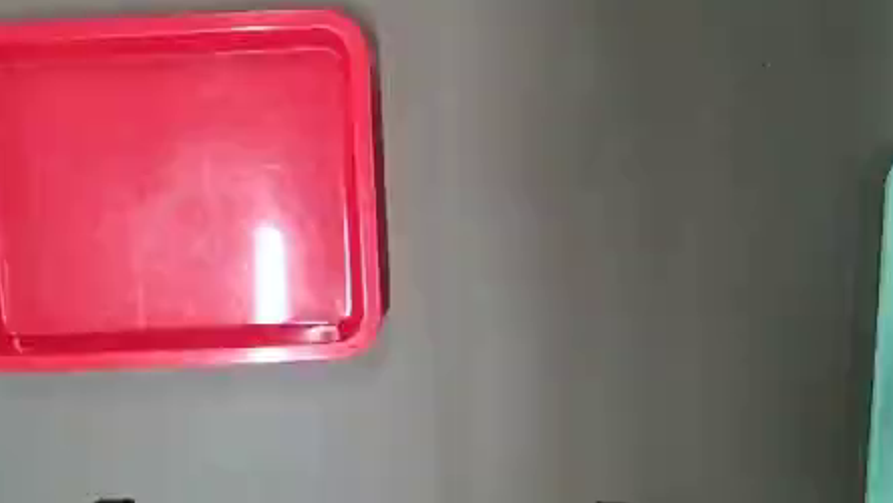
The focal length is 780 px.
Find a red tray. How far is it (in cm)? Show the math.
Pixel: (159, 180)
Edge pixels: (147, 19), (163, 364)
Span in pixels = sqrt((163 - 147)^2 + (364 - 19)^2) = 345 px
Actual span ≈ 26.1 cm
Depth = focal length * actual span / span in pixels = 780 * 26.1 / 345 = 59.0 cm
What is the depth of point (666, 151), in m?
0.61
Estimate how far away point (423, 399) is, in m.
0.64
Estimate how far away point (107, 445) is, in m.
0.64
